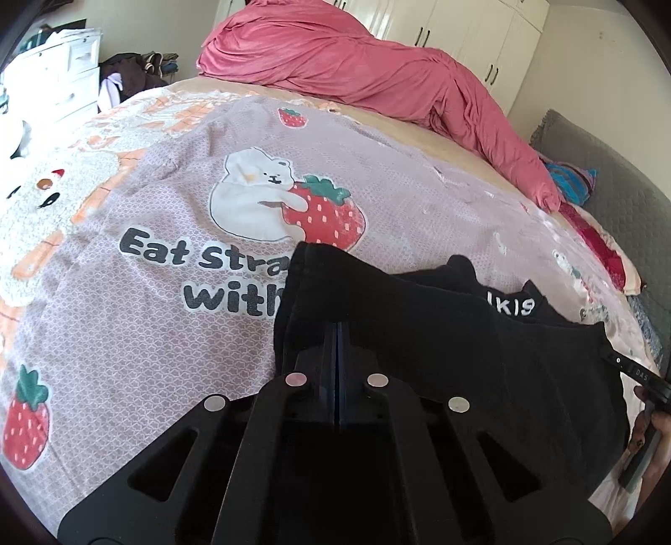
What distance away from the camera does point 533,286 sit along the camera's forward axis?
0.823 feet

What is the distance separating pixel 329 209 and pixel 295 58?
2.643 feet

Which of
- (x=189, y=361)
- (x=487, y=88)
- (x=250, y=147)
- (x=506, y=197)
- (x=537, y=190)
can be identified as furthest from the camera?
(x=487, y=88)

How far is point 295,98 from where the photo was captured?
0.661 metres

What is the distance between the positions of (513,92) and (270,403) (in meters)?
3.169

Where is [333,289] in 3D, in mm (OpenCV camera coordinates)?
(-1, 12, 140)

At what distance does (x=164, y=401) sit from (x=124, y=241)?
0.370ft

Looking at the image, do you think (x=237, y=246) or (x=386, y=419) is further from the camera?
(x=237, y=246)

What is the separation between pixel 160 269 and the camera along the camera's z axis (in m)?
0.138

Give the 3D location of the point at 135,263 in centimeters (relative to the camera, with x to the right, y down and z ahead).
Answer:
(-12.9, -0.2, 13.1)

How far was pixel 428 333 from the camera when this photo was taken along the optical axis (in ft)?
0.496

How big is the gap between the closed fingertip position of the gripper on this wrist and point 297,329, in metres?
0.020

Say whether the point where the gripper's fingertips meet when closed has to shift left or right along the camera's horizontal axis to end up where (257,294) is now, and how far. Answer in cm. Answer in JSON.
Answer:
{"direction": "left", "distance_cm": 4.7}

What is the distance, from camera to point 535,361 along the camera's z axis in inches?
6.71

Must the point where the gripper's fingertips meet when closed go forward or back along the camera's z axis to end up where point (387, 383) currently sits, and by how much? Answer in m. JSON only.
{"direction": "back", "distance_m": 0.056}

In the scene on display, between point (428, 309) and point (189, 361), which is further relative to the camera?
point (428, 309)

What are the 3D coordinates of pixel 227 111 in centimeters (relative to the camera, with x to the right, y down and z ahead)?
(-18.3, -26.6, 35.6)

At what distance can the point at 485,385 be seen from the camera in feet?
0.452

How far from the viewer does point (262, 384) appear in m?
0.116

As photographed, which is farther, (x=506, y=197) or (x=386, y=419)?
(x=506, y=197)

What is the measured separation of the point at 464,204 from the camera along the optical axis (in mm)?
368

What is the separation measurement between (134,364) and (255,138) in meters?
0.304

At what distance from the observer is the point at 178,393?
99 millimetres

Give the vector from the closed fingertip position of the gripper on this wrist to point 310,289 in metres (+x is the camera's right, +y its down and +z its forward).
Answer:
(-0.013, -0.023, 0.006)

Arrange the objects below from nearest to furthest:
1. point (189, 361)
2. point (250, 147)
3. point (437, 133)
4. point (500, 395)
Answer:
point (189, 361) < point (500, 395) < point (250, 147) < point (437, 133)

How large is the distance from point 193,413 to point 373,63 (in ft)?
3.296

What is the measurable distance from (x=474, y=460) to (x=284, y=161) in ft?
1.013
